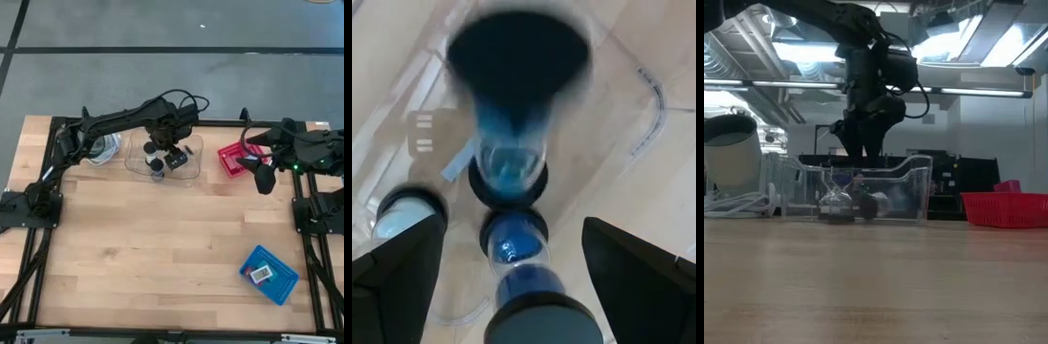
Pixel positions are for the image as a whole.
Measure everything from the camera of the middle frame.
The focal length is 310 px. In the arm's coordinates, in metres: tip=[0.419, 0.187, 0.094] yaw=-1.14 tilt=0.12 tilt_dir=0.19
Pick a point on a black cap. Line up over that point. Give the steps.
Black cap: at (398, 191)
Where the gripper would land: (497, 180)
Error right in the picture ≈ -0.063 m
Error up in the picture ≈ -0.012 m
Picture right, in the arm's axes = (cos(yaw), sin(yaw)) = (cos(-1.14), sin(-1.14)) = (0.418, -0.909)
Picture up, in the arm's axes = (-sin(yaw), cos(yaw)) = (0.909, 0.418)
Move = error right * picture right + error up * picture up = -0.063 * (0.418, -0.909) + (-0.012) * (0.909, 0.418) = (-0.037, 0.052) m
Goal = tip + move = (0.419, 0.187) + (-0.037, 0.052) = (0.382, 0.239) m
Distance to move = sqrt((-0.037)^2 + 0.052^2) = 0.064 m
Lined up before moving (within 0.02 m)? 0.064 >= 0.02, so no
